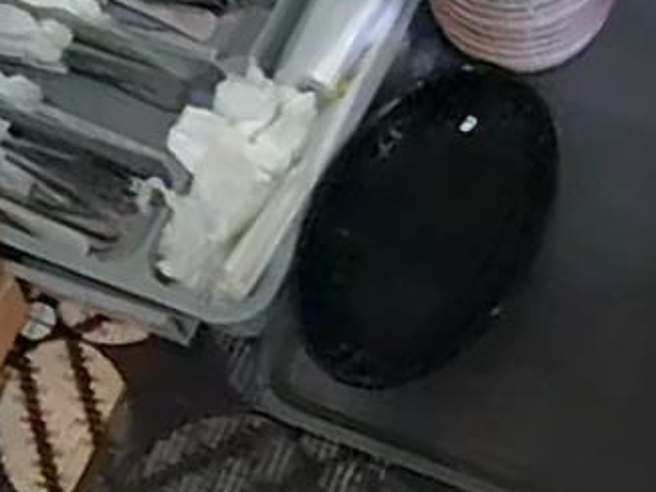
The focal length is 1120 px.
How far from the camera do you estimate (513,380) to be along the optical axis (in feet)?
2.219

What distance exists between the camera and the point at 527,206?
70.8cm

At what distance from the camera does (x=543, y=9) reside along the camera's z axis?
0.664m

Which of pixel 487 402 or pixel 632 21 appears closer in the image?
pixel 487 402

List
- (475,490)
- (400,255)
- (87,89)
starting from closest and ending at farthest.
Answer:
(475,490) < (400,255) < (87,89)

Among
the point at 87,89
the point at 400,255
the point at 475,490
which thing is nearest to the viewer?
the point at 475,490

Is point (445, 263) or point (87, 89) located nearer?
point (445, 263)

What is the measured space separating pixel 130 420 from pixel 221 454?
65mm

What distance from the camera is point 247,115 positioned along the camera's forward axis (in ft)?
2.248

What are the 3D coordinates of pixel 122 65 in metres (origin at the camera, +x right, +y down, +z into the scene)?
(-0.142, -0.125, 0.790)

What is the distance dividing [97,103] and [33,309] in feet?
0.499

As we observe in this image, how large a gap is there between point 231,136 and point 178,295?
10.2cm

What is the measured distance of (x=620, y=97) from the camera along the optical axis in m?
0.775

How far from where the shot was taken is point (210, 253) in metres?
0.655

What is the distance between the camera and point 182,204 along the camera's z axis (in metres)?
0.691

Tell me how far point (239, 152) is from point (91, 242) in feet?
0.414

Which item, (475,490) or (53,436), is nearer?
(475,490)

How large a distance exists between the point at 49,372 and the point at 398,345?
226 millimetres

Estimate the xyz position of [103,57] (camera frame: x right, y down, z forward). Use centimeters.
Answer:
(-15.4, -13.1, 79.1)

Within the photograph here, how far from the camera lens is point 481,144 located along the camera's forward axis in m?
0.712

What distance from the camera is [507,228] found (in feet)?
2.314

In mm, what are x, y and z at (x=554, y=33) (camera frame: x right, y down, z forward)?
(138, -131, 678)

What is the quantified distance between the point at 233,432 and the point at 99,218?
0.171m
